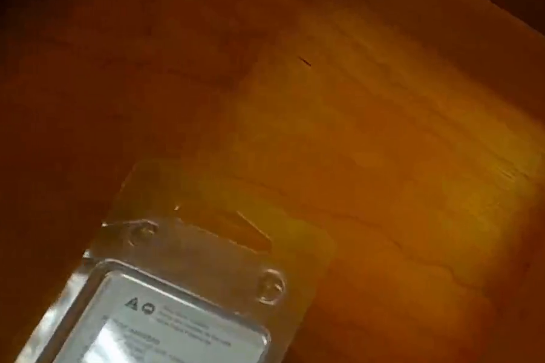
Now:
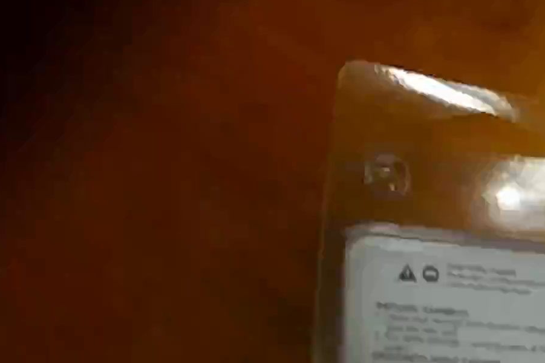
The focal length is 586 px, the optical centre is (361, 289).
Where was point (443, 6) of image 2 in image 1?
[177, 70]
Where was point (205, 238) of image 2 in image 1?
out of view
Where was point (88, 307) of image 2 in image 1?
out of view
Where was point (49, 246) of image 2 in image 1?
out of view
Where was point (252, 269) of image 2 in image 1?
[12, 279]
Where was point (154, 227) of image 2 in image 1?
out of view
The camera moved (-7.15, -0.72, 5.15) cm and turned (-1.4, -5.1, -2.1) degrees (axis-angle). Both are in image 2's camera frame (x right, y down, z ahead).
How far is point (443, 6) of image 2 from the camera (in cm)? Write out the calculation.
Match in image 1: (177, 70)
Lens distortion: too large to triangulate
Depth ≈ 16.8 cm
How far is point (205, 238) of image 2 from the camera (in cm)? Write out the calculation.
Match in image 1: out of view, so can't triangulate
Depth ≈ 14.3 cm
